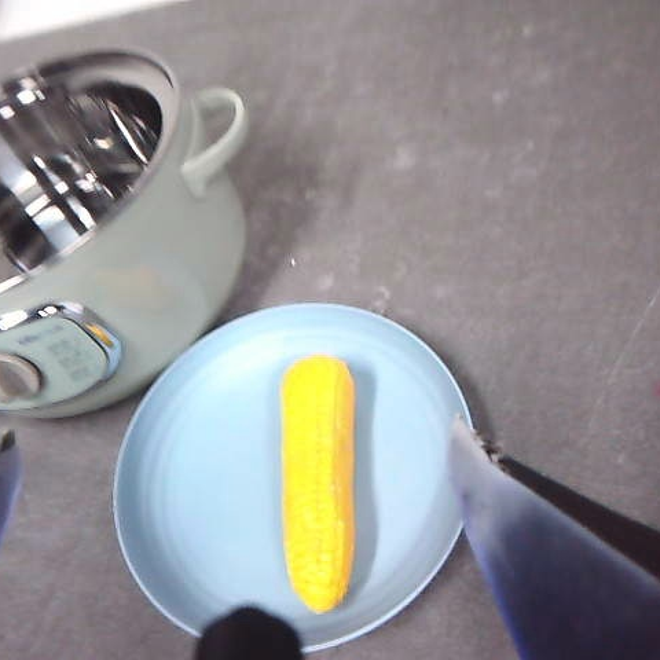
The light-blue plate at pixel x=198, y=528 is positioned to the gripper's left.
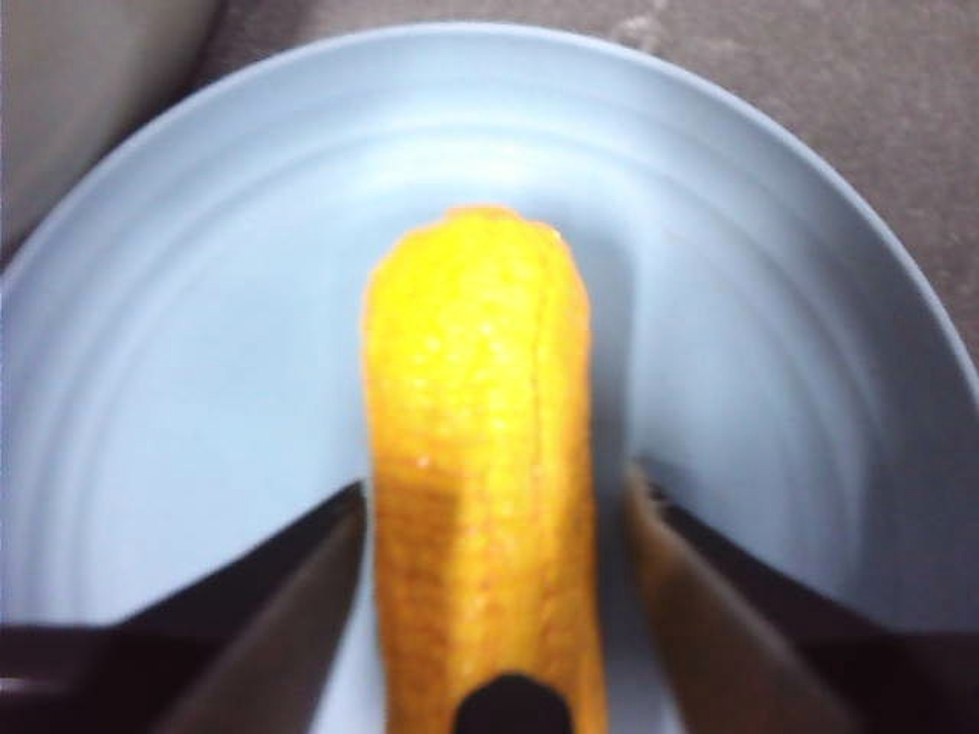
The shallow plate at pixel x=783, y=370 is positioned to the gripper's right.
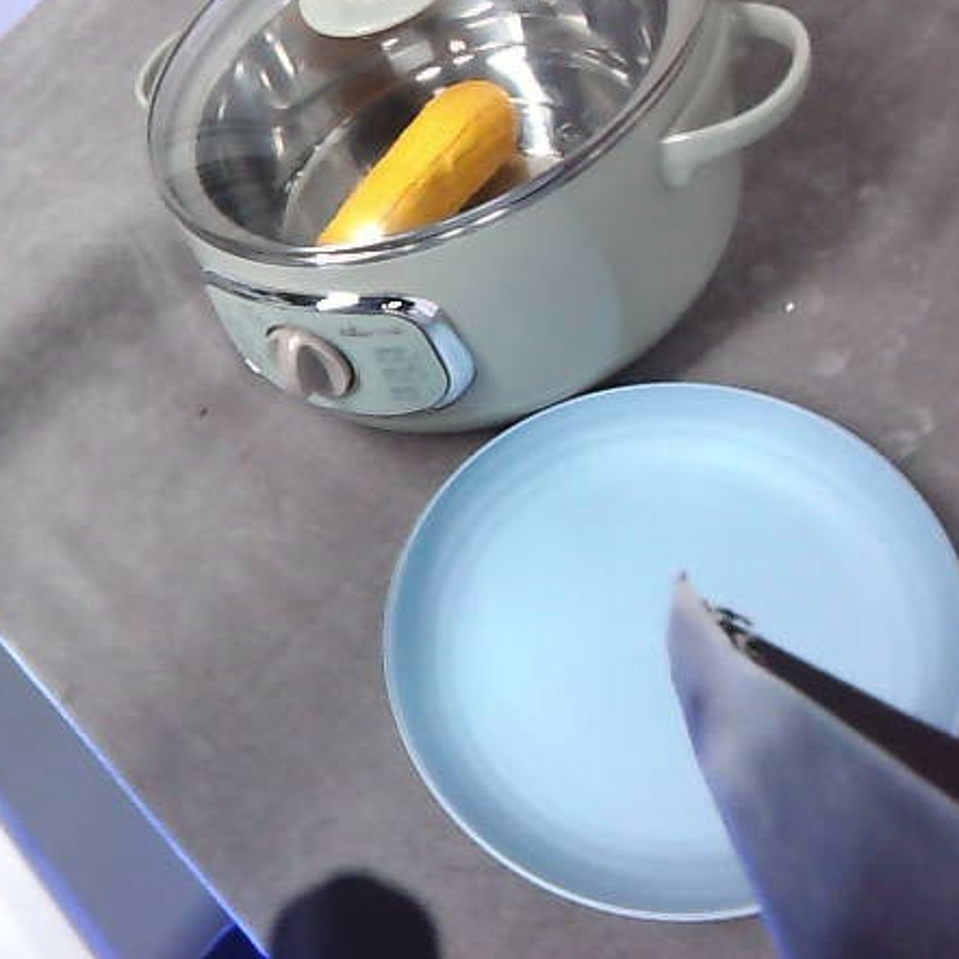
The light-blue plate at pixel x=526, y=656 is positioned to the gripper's right.
